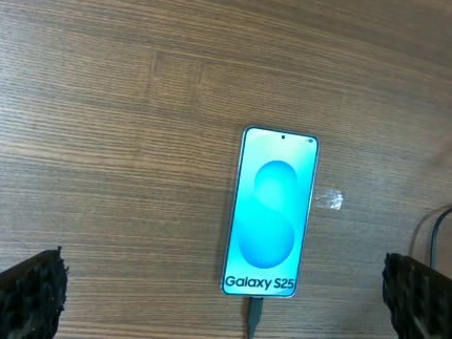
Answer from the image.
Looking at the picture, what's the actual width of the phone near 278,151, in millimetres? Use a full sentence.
The span of the phone near 278,151 from edge to edge is 69 millimetres.
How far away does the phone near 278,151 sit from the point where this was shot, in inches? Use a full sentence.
The phone near 278,151 appears at a camera distance of 12 inches.
